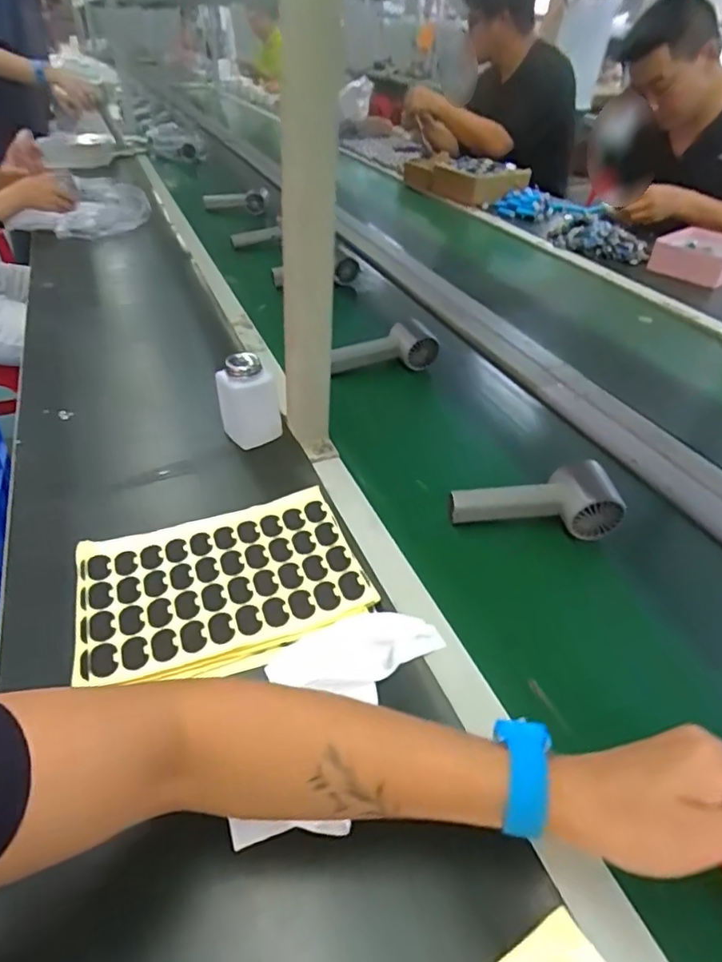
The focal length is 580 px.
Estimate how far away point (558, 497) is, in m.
0.527
